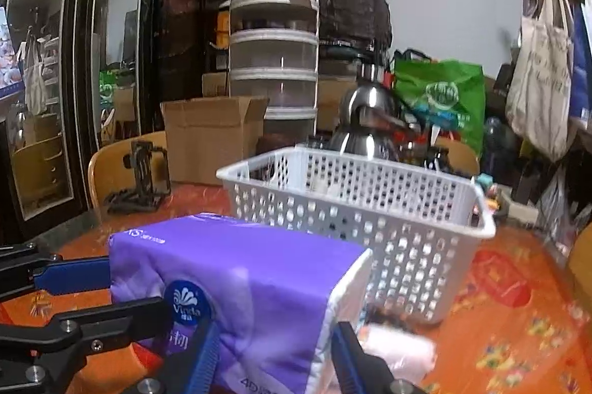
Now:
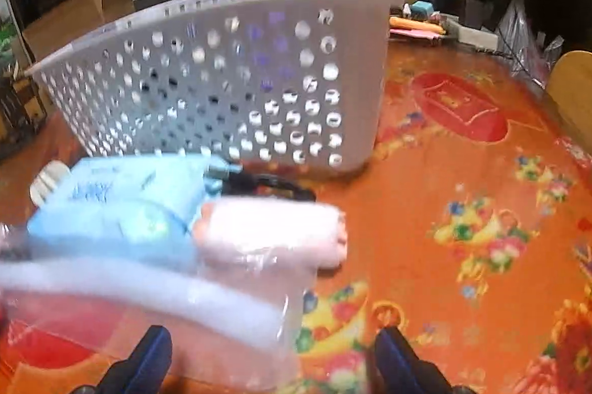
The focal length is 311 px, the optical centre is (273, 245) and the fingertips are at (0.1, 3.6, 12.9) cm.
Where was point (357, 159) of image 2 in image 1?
[440, 316]
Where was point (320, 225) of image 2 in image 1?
[425, 350]
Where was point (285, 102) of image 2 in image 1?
[415, 276]
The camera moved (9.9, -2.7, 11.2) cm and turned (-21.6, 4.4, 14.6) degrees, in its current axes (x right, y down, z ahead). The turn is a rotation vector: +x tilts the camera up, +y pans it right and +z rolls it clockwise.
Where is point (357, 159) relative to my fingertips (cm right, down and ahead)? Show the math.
In image 1: (440, 316)
Lens distortion: too large to triangulate
Depth by eye ≈ 18.6 cm
Right of the camera ≈ 5.3 cm
Down from the camera ≈ -5.4 cm
From the fingertips = (right, down, depth) − fingertips = (5.3, -5.4, 18.6) − (0.1, 3.6, 12.9) = (5.2, -9.0, 5.7) cm
Between the fingers? no
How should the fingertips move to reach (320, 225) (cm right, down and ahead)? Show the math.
In image 1: (425, 350)
Lens distortion: too large to triangulate
Depth by eye ≈ 14.8 cm
Right of the camera = (x − centre x) × depth / focal length = (320 − 273) × 14.8 / 311 = 2.2 cm
Down from the camera = (y − centre y) × depth / focal length = (225 − 245) × 14.8 / 311 = -1.0 cm
From the fingertips = (right, down, depth) − fingertips = (2.2, -1.0, 14.8) − (0.1, 3.6, 12.9) = (2.1, -4.6, 1.9) cm
Between the fingers? no
